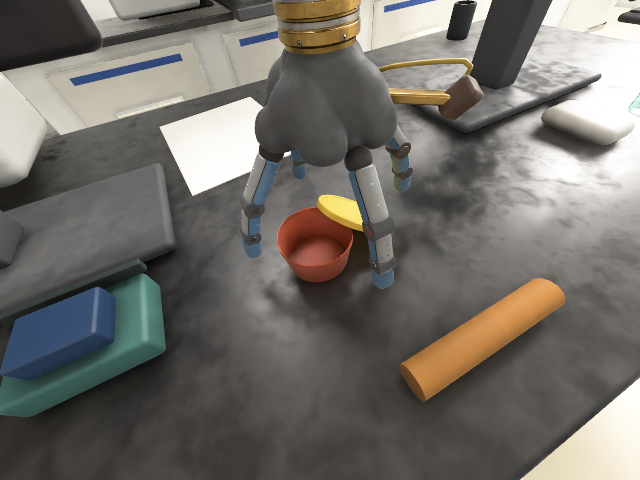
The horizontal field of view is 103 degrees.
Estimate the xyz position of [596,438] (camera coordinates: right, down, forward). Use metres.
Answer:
(0.958, 0.688, 0.875)

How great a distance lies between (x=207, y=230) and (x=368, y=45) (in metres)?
2.483

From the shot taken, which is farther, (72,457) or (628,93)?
(628,93)

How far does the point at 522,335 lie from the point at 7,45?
23.88 inches

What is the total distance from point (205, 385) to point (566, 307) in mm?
416

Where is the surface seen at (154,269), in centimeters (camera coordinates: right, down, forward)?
(-24.6, 4.4, 37.5)

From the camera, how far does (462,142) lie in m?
0.510

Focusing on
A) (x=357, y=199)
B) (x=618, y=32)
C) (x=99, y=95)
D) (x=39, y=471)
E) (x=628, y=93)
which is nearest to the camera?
(x=357, y=199)

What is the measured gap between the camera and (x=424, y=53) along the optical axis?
84.4 centimetres

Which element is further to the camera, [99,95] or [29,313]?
[99,95]

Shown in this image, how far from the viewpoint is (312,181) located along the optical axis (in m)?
0.473

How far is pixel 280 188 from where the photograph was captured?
0.468m

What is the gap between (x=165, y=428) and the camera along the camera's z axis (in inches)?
9.88

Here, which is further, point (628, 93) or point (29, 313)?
point (628, 93)

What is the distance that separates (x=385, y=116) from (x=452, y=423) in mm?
278

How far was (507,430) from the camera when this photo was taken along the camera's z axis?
0.749 ft

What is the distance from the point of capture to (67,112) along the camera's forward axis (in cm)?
160.9

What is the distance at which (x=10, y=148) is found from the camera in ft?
1.553

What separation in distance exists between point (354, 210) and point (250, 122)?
428 millimetres

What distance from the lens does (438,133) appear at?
0.538m

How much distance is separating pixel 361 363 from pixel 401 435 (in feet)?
0.225

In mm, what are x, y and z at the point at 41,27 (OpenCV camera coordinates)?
(-276, -210, 250)

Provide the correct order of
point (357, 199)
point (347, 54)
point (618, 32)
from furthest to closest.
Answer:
1. point (618, 32)
2. point (357, 199)
3. point (347, 54)
